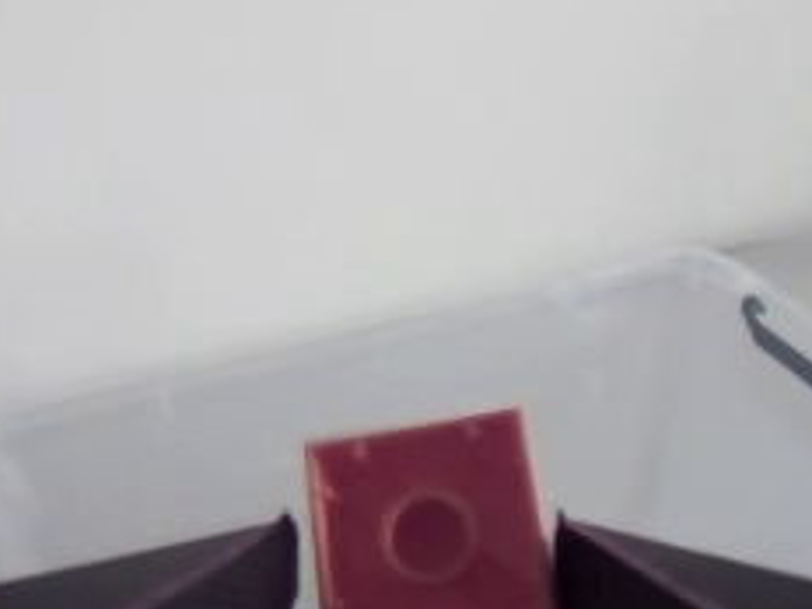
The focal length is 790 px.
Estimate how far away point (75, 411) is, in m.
0.214
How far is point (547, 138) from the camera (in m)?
0.557
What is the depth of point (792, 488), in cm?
26.9
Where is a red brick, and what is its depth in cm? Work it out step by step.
Location: (428, 530)
Edge pixels: (314, 554), (539, 520)
Size in pixels = √((539 − 314)² + (554 − 520)²) = 228 px
True size ≈ 3.1 cm
Distance = focal length × true size ÷ size in pixels = 790 × 3.1 ÷ 228 = 10.7 cm
